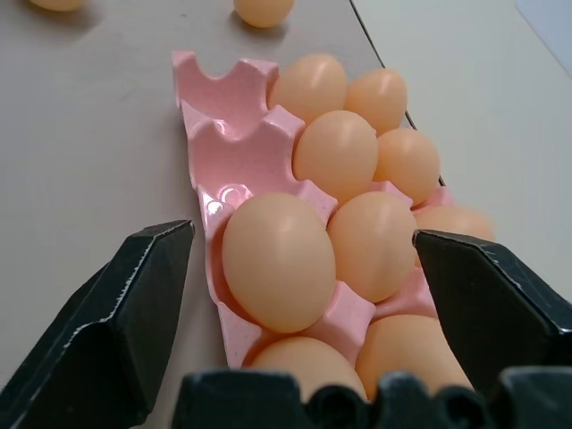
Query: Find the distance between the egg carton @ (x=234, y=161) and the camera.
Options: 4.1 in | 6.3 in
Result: 6.3 in
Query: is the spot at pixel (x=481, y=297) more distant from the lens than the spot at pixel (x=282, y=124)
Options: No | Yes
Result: No
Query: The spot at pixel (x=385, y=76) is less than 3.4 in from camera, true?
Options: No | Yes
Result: No
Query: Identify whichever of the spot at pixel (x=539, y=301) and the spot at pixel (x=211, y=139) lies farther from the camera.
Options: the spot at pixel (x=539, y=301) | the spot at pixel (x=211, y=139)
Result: the spot at pixel (x=211, y=139)
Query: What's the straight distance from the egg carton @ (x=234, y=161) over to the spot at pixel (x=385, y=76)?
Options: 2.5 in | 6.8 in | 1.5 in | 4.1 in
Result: 4.1 in
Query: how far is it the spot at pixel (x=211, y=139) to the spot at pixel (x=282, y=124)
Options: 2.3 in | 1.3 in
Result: 1.3 in
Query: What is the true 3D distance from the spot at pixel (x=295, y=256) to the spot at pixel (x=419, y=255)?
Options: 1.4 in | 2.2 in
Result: 1.4 in
